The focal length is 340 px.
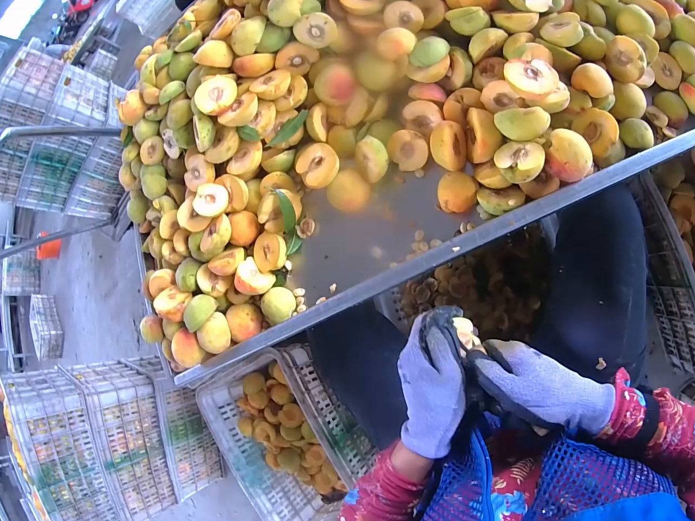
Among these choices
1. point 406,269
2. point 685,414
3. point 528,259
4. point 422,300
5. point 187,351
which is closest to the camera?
point 685,414

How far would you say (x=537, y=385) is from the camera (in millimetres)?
231

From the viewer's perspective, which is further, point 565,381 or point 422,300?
point 422,300

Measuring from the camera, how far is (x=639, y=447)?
0.18m

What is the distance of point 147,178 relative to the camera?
0.57 metres

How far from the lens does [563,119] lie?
1.138 ft

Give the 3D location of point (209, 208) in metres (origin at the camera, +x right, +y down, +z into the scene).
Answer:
(-0.216, -0.082, 0.487)

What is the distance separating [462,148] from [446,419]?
0.34m

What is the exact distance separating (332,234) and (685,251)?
2.058 ft

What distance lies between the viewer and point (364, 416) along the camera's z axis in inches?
19.35

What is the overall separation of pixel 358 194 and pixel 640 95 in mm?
452

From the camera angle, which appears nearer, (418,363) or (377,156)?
(418,363)

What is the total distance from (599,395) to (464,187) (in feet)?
0.95

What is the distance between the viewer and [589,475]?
16.6cm

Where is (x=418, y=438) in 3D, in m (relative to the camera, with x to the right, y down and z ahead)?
(0.064, 0.170, 0.281)

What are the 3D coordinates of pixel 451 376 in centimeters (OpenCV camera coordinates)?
(9.2, 10.4, 27.5)

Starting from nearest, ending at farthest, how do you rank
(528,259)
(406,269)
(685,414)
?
(685,414) → (406,269) → (528,259)

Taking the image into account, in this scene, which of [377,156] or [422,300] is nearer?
[377,156]

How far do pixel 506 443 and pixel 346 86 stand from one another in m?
0.52

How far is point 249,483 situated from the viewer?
738mm

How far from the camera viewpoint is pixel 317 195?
0.53m

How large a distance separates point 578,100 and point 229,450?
105.4 centimetres

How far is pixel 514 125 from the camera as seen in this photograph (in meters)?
0.33
